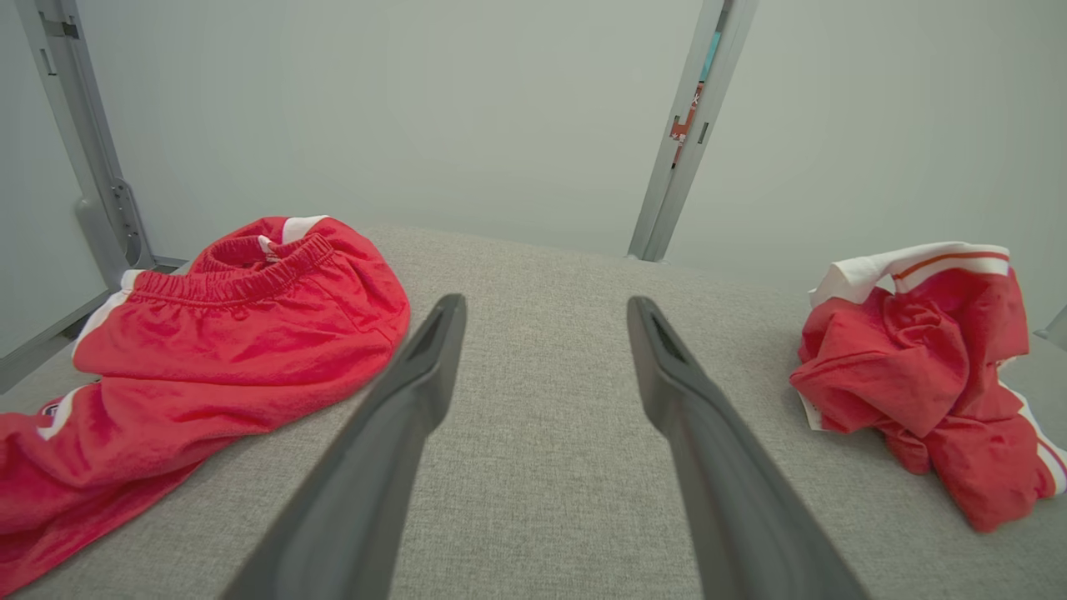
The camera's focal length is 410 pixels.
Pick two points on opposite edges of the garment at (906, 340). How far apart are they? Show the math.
Actual span ≈ 15.7 cm
Edges: (882, 253), (951, 497)
Span in pixels = √((951 - 882)² + (497 - 253)²) = 254 px
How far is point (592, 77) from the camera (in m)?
0.64
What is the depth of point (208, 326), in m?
0.24
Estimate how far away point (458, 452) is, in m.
0.22
